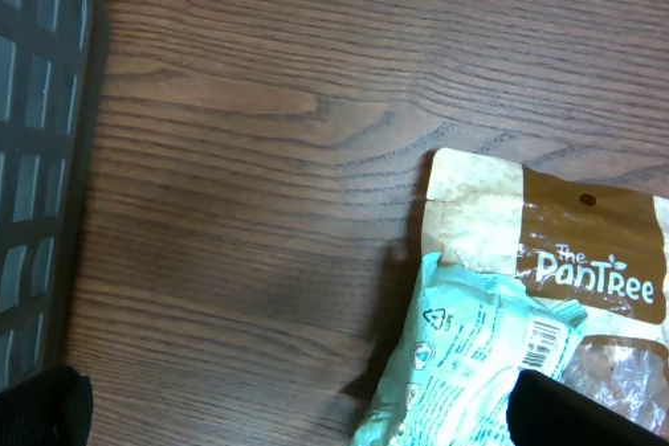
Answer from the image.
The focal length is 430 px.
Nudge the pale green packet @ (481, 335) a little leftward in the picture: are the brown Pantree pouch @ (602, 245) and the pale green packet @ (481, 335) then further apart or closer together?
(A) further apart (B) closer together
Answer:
A
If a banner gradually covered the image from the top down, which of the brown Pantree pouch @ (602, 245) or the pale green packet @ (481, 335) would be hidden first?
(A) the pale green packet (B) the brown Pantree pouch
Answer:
B
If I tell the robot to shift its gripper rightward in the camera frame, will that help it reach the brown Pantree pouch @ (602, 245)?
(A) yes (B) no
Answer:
A
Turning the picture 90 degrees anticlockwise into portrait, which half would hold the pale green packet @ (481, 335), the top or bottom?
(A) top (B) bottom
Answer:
A
